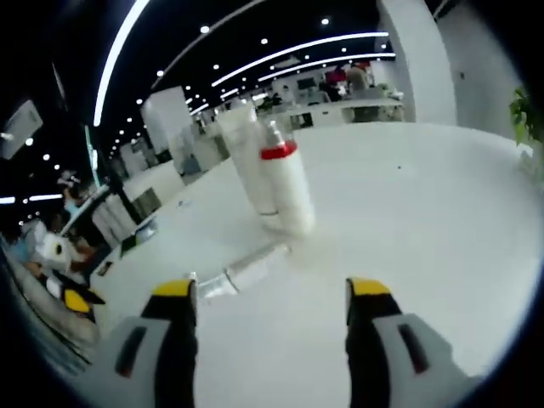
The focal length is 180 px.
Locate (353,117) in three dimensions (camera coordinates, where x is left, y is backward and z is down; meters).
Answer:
(-1.317, -2.430, -1.365)

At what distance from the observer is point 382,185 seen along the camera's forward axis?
0.283 metres

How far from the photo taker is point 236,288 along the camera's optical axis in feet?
0.611

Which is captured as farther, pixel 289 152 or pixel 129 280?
pixel 129 280

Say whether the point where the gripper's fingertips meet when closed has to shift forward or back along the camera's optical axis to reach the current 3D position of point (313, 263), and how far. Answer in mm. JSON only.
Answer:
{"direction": "forward", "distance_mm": 73}

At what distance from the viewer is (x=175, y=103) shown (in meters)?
3.611

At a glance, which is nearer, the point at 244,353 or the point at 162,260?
the point at 244,353

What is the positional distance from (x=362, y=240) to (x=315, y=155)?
0.364 metres

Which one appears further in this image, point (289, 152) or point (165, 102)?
point (165, 102)

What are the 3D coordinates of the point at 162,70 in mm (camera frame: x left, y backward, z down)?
(2262, -2399, -2724)

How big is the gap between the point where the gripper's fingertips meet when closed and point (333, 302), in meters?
0.070

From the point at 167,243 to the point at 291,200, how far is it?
0.975 feet

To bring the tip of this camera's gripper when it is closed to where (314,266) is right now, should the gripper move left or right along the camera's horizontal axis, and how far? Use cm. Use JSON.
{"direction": "right", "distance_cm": 3.8}

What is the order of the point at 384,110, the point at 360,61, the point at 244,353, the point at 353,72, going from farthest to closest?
the point at 360,61 > the point at 353,72 > the point at 384,110 > the point at 244,353

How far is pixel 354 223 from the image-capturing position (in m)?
0.231

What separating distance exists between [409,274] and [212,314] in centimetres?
22.7

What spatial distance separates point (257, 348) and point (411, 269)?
17.9cm

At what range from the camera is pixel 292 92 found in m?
4.796

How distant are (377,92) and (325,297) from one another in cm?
364.6

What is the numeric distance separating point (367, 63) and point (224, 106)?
4.905 meters

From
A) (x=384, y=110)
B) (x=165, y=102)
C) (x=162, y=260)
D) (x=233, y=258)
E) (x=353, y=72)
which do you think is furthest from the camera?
(x=165, y=102)

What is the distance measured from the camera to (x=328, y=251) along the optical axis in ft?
0.682

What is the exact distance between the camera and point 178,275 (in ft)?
0.795

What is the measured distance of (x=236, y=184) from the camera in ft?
1.610

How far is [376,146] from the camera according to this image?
0.447 metres

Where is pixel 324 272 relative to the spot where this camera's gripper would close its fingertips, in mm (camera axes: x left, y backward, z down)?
(-48, -56, 24)

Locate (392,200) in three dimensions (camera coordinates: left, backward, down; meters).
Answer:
(-0.196, -0.241, -0.003)
